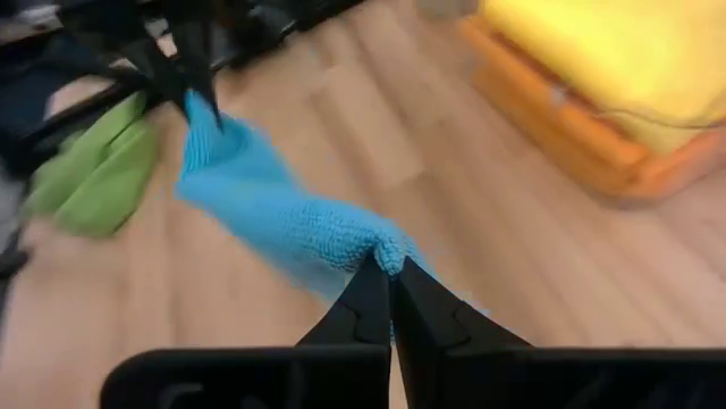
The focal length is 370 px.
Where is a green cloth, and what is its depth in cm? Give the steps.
Location: (89, 183)
Opposite edges: (56, 220), (149, 127)
Size in the image = √((149 - 56)² + (220 - 127)²) = 132 px
Real size ≈ 16.0 cm
Depth = focal length × real size / size in the image = 370 × 16.0 / 132 = 44.8 cm
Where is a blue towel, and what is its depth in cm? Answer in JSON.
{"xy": [313, 234], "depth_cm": 12.3}
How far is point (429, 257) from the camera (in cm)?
30.1
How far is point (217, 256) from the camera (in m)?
0.36
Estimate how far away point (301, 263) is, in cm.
13.1
